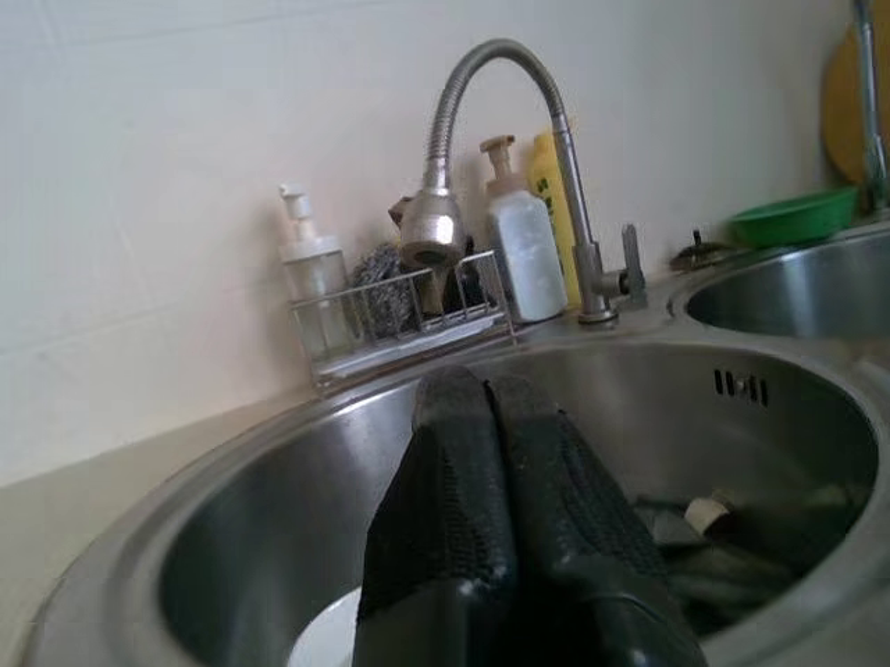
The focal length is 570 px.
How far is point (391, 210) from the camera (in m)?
0.527
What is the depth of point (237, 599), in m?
0.331
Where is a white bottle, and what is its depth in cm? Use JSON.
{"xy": [520, 228], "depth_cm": 56.2}
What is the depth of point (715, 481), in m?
0.418
